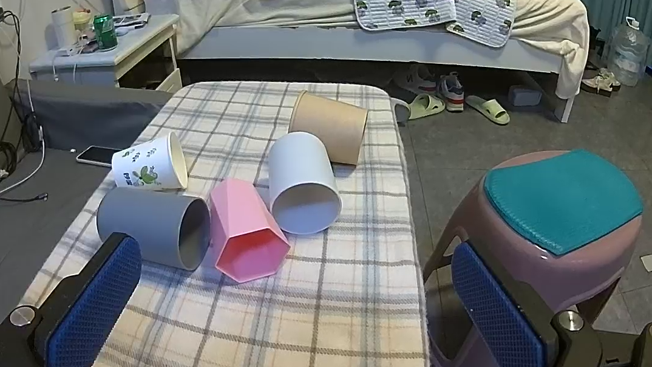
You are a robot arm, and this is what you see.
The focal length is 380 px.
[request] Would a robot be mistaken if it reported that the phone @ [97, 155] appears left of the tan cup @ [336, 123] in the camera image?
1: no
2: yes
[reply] 1
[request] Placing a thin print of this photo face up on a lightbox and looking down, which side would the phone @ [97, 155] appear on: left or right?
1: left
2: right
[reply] 1
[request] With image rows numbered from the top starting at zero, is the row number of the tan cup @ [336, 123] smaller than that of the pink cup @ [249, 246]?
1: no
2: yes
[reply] 2
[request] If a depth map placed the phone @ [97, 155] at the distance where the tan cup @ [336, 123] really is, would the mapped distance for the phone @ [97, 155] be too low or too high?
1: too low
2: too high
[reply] 1
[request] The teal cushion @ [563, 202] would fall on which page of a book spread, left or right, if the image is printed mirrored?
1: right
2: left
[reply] 2
